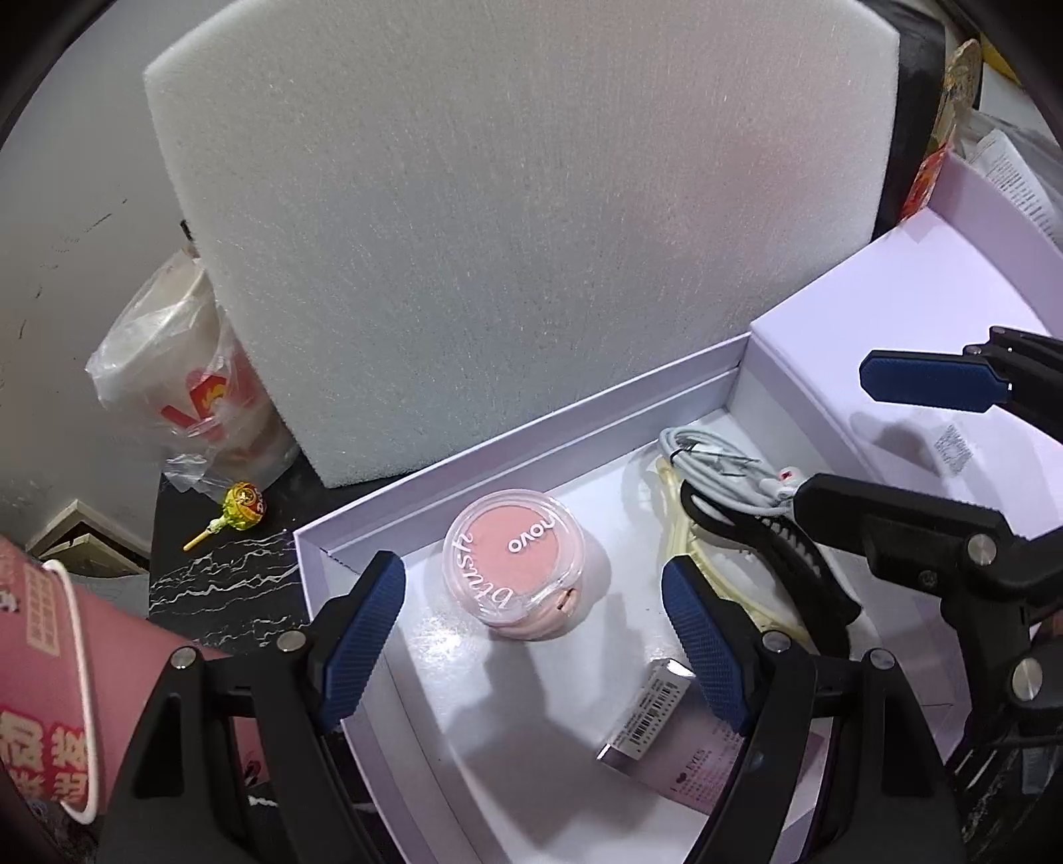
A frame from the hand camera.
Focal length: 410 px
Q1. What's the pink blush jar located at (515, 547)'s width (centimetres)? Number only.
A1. 5.4

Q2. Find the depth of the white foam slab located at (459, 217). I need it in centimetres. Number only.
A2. 12.7

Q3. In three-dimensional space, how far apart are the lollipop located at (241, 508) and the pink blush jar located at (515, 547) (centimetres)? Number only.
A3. 16.3

